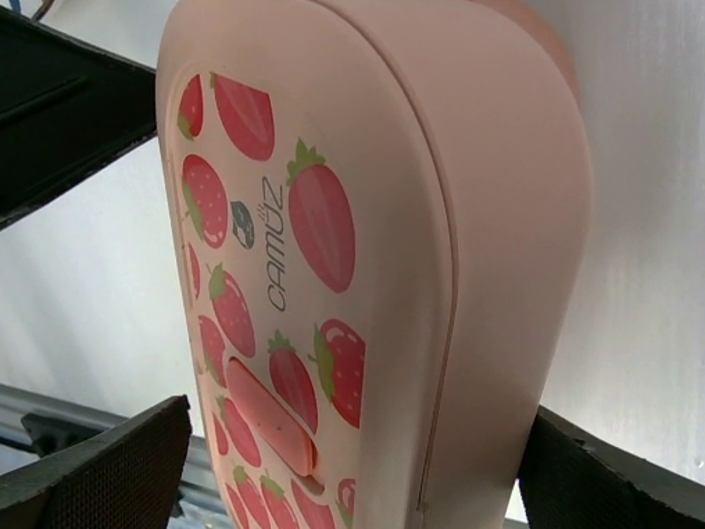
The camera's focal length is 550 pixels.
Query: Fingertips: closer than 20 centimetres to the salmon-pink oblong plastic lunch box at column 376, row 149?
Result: yep
